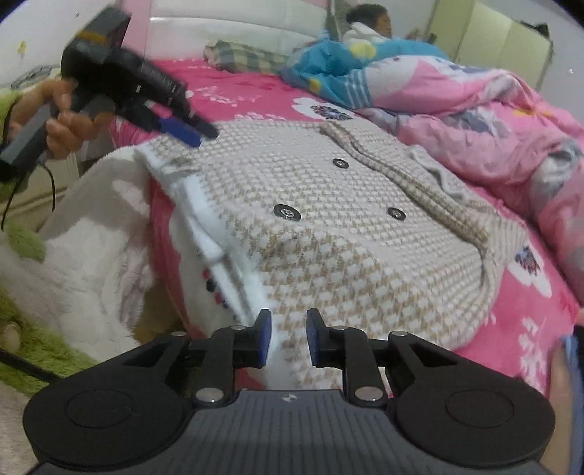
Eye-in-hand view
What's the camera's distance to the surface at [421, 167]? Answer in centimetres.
43.2 centimetres from the camera.
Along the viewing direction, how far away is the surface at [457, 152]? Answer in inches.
Roughly 22.1 inches from the viewpoint.
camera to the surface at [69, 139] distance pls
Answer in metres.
Looks like 0.161 metres.
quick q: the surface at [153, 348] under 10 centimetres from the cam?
yes
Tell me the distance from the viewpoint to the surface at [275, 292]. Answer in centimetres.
I'd estimate 19.2 centimetres.
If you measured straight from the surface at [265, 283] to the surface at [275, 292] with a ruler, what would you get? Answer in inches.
Roughly 0.4 inches.
